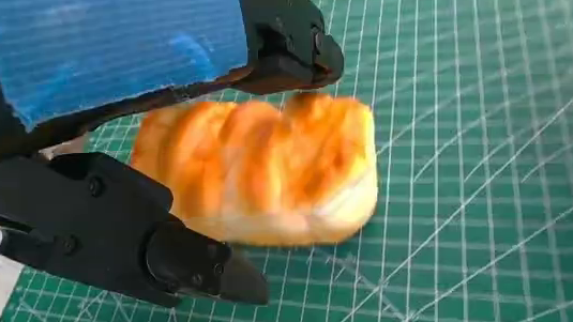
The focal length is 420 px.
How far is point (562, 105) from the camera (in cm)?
18.0
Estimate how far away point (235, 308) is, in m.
0.178
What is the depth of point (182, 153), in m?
0.153
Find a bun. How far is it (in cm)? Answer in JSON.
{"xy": [257, 173], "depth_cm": 14.2}
